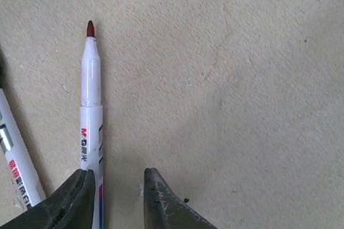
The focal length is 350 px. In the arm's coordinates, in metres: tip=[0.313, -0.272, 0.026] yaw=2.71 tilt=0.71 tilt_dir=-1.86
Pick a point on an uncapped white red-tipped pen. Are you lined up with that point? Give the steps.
Uncapped white red-tipped pen: at (90, 107)
Where the gripper would land if lowered straight down: (123, 166)
Offset right in the image ≈ -0.013 m
Offset up in the image ≈ 0.027 m
Image right, in the arm's axes = (cos(yaw), sin(yaw)) = (cos(2.71), sin(2.71)) = (-0.908, 0.418)
Image up, in the arm's axes = (-sin(yaw), cos(yaw)) = (-0.418, -0.908)
Move = offset right × image right + offset up × image up = -0.013 × (-0.908, 0.418) + 0.027 × (-0.418, -0.908) = (0.001, -0.030) m
New position = tip + move = (0.313, -0.272) + (0.001, -0.030) = (0.314, -0.302) m
Distance to move = √(0.001² + (-0.030)²) = 0.030 m
Lined up (within 0.02 m)? 0.030 ≥ 0.02, so no
